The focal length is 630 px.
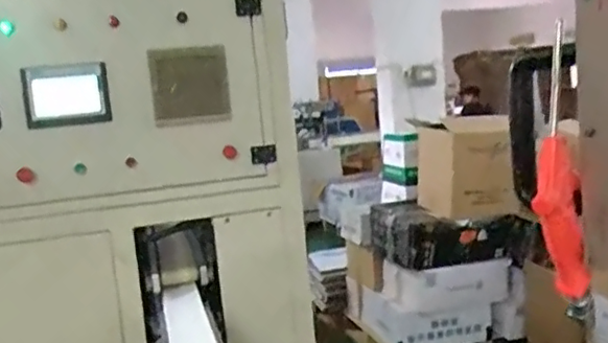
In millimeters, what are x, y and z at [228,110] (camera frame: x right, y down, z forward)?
(-217, -175, 1805)

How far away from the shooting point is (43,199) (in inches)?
66.69

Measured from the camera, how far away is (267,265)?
5.663ft

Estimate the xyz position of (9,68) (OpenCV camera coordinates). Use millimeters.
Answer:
(-738, -258, 1575)

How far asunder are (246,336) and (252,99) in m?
0.648

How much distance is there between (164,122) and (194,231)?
0.344 m

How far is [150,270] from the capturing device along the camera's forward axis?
1710 millimetres

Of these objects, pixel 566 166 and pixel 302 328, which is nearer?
pixel 566 166

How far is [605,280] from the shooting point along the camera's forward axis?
250.8 centimetres

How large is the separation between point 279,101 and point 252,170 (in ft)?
0.683

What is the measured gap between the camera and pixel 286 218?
1728 mm

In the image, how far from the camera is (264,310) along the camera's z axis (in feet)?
5.602

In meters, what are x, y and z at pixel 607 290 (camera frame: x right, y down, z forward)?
(1.200, 0.469, 2.501)

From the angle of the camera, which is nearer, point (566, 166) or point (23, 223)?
point (566, 166)

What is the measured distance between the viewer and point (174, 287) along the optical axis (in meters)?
1.795

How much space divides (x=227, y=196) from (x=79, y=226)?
0.415m

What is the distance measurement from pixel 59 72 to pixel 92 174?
0.299 metres

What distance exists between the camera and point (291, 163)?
176.7cm

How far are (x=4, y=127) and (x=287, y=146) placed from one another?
0.725 meters

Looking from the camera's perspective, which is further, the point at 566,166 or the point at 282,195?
the point at 282,195

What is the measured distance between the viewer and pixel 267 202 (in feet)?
5.782
